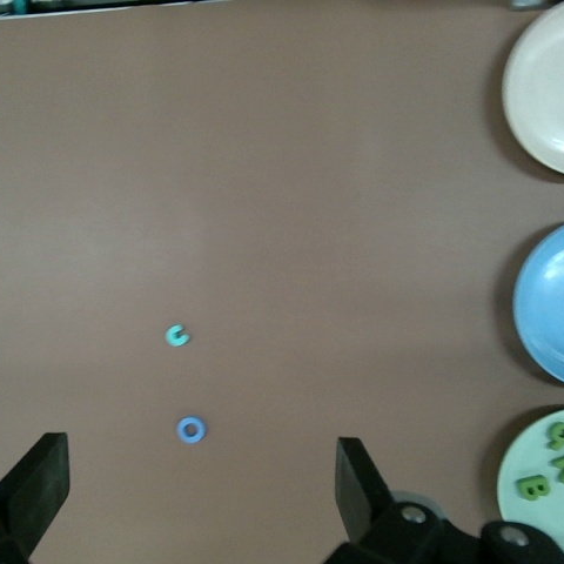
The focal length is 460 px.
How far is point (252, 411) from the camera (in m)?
0.566
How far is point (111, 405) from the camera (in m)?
0.581
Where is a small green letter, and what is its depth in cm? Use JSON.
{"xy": [535, 487], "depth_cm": 52.8}
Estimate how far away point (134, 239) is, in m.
0.568
